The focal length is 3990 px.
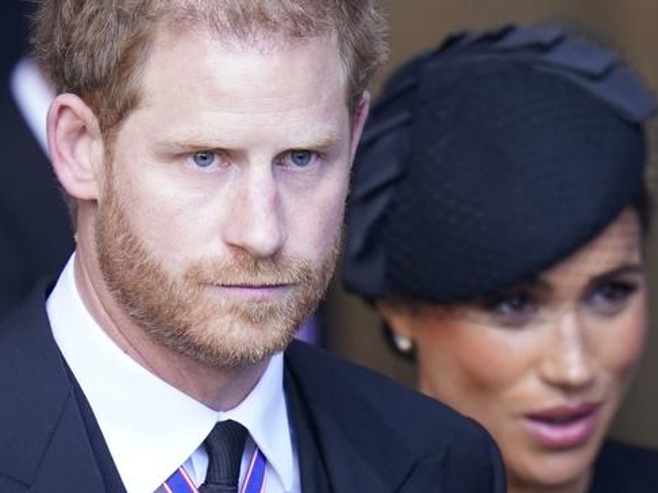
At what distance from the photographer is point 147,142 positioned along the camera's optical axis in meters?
4.91

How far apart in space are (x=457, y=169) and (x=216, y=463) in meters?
1.96

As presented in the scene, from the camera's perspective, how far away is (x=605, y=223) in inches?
276

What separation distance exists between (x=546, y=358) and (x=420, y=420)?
1.16 metres

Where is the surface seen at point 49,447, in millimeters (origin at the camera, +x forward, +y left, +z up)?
(5043, 354, -255)

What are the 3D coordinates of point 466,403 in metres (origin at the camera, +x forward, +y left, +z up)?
(7.19, -0.25, -0.28)

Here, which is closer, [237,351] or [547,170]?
[237,351]

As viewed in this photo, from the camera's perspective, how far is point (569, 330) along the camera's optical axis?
7.01 meters

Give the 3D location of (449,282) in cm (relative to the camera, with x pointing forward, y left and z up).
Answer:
(709, -21, -6)

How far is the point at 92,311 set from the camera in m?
5.20

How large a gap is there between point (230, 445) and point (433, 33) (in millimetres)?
4413

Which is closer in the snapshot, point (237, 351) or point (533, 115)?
point (237, 351)

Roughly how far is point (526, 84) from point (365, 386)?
52.4 inches

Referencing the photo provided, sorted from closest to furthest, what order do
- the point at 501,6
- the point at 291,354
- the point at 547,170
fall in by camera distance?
the point at 291,354
the point at 547,170
the point at 501,6

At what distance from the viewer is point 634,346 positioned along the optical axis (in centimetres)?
719

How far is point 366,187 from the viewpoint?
7242 millimetres

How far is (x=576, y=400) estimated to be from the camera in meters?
7.03

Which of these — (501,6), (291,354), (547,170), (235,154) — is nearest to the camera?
(235,154)

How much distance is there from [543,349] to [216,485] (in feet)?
6.41

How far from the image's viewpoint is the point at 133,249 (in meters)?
4.97

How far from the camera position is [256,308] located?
4.94 metres

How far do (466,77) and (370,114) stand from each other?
35 centimetres

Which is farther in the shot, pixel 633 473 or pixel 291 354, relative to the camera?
pixel 633 473
